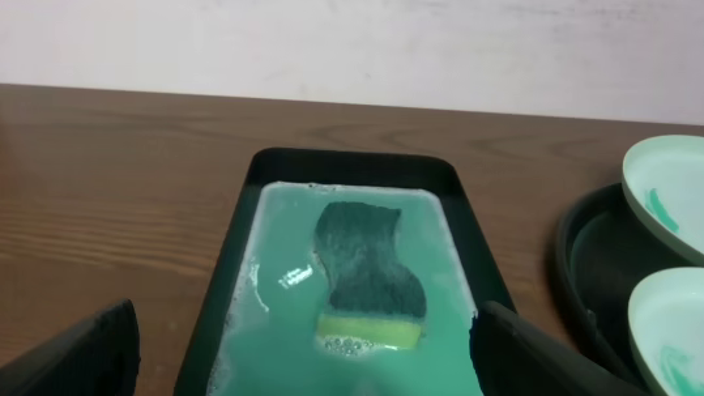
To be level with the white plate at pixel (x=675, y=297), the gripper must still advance 157 mm.
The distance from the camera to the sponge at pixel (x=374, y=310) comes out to 291 mm.
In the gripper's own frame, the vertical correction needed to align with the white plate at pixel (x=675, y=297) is 136 mm down.
